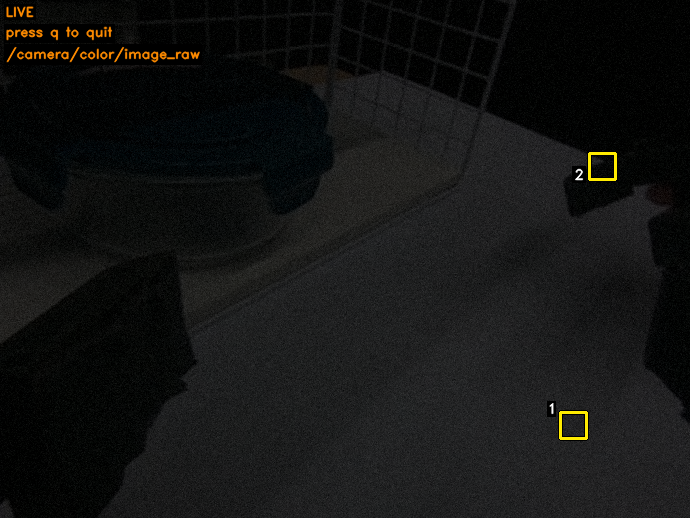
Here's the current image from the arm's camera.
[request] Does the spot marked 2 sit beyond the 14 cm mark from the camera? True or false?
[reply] true
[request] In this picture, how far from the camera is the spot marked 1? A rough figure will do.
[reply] approx. 22 cm
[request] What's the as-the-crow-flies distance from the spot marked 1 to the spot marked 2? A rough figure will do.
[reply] approx. 14 cm
